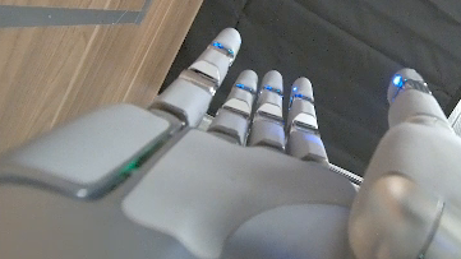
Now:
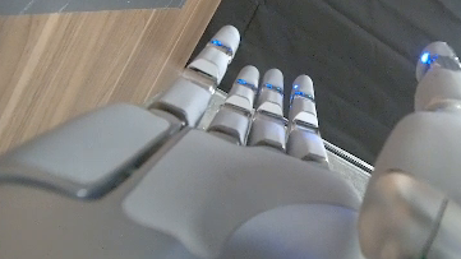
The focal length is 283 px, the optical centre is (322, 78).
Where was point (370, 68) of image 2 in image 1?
[365, 78]
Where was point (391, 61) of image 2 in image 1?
[386, 69]
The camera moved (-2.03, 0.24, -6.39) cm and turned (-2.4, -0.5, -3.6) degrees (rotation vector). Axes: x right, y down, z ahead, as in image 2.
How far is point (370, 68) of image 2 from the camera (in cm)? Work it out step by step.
Match in image 1: (365, 78)
Lens distortion: small
Corrected for the turn = (365, 78) rotated by (2.4, 0.5, 3.6) degrees = (368, 69)
Disparity in x = 368 − 370 = -2 px, too small to triangulate
Depth ≈ 97.2 cm
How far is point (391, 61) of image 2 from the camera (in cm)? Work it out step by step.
Match in image 1: (386, 69)
Lens distortion: small
Corrected for the turn = (386, 69) rotated by (2.4, 0.5, 3.6) degrees = (390, 61)
Disparity in x = 390 − 391 = -1 px, too small to triangulate
Depth ≈ 97.9 cm
